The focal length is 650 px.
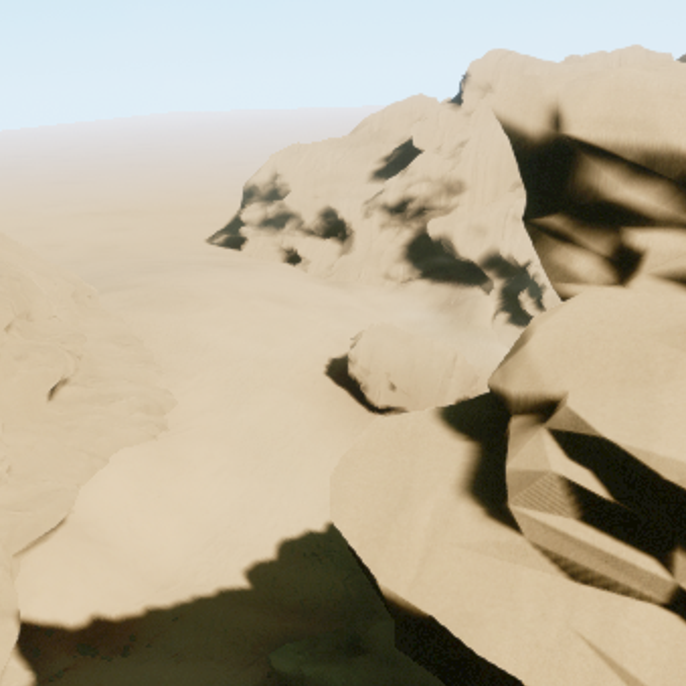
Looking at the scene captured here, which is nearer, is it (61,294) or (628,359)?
(628,359)

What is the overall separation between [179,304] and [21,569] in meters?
36.1

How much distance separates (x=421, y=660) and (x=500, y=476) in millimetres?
1685

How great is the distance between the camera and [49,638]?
22.5m

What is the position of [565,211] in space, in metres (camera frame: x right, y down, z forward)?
(2.27, -1.36, 7.25)

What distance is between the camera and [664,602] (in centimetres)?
484

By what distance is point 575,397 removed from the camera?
5608 mm

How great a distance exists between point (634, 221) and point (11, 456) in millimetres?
26146

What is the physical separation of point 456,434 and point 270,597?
86.2 feet

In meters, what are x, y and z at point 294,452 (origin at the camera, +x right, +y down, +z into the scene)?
(-3.24, 6.97, 40.68)

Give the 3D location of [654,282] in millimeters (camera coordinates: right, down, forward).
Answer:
(2803, -541, 6471)

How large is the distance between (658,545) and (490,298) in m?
65.9

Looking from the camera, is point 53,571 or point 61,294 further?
point 61,294

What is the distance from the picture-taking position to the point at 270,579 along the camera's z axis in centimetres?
3108

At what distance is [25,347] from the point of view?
29872 mm

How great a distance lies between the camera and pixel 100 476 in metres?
30.8

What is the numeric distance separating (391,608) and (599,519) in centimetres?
181

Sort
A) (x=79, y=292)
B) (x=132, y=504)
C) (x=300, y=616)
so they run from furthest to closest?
(x=79, y=292) > (x=132, y=504) > (x=300, y=616)

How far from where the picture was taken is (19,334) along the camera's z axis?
30.4 m

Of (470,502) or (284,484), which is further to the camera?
(284,484)

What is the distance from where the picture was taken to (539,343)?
20.0ft

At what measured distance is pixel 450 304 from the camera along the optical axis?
71390mm

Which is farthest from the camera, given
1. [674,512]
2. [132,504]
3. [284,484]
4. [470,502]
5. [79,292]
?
[79,292]
